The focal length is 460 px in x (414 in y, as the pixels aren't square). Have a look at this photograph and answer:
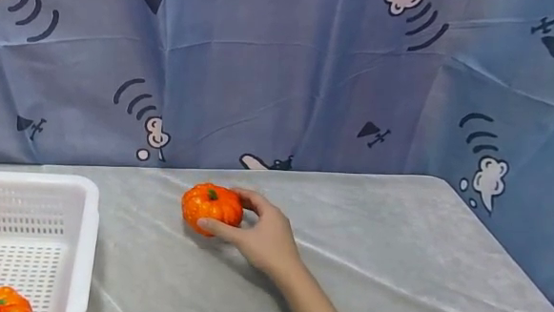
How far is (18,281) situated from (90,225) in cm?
14.0

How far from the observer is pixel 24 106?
2.038 ft

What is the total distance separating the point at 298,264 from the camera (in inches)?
22.32

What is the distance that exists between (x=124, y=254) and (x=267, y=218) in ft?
0.64

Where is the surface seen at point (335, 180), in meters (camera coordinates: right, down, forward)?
(0.089, 0.042, 0.806)

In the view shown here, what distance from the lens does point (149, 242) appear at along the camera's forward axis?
0.62 metres

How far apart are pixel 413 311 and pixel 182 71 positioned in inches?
17.47

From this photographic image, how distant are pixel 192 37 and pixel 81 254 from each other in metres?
0.35

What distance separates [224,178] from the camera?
0.76 metres

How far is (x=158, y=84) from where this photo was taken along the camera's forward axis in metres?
0.65

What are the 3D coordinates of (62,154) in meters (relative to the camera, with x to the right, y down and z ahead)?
(-0.339, 0.002, 0.684)

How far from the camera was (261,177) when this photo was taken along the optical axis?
30.23 inches

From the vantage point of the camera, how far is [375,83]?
76.4 centimetres

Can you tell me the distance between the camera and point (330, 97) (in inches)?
28.76

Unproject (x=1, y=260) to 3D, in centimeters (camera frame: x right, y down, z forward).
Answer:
(-34.8, 15.4, 53.3)

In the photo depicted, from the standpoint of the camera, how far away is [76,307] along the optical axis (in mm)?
411
